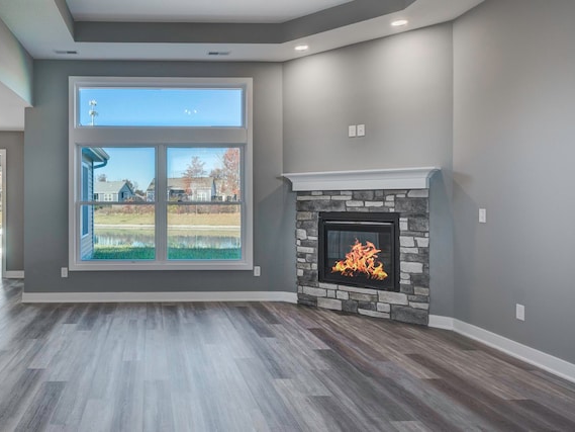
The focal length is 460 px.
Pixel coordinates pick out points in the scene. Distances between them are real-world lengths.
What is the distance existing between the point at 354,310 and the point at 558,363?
2.16 m

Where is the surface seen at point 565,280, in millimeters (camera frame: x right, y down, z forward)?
(1918, 446, 3159)

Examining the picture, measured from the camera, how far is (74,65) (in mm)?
5569

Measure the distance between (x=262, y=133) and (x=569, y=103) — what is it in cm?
338

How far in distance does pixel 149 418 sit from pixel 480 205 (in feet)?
10.2

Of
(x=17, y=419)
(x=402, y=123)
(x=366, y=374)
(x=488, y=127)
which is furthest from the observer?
(x=402, y=123)

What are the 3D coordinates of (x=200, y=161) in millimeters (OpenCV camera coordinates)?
(-1085, -682, 5765)

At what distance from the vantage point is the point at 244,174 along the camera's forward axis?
5.72 m

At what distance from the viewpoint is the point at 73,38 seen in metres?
4.83

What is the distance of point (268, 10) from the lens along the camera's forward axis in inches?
184

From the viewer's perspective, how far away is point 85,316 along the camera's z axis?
16.0 ft

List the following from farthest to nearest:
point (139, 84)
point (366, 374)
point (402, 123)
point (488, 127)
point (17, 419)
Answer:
point (139, 84) > point (402, 123) > point (488, 127) > point (366, 374) > point (17, 419)

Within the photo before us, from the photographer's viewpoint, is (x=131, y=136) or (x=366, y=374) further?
(x=131, y=136)

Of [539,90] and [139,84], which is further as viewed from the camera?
[139,84]

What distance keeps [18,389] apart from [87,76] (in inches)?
153

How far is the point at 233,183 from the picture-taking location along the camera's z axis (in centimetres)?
577

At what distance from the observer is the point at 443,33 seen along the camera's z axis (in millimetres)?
4427

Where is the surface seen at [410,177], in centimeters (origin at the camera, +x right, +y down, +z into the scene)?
(122, -38, 454)

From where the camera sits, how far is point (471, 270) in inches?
165

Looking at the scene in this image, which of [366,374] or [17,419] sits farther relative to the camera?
[366,374]

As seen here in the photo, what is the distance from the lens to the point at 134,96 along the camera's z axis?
5.66 metres

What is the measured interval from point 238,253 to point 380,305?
189 cm

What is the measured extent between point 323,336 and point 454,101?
99.3 inches
